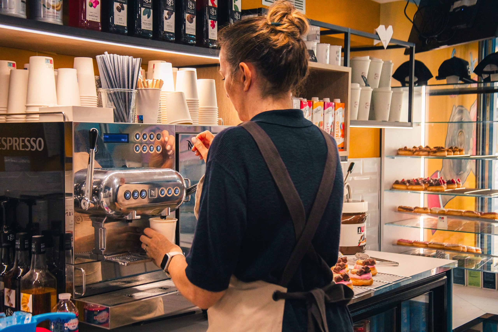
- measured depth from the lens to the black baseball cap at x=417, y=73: 4.59 meters.
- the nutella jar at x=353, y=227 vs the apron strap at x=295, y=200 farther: The nutella jar.
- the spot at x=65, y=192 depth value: 2.50 meters.
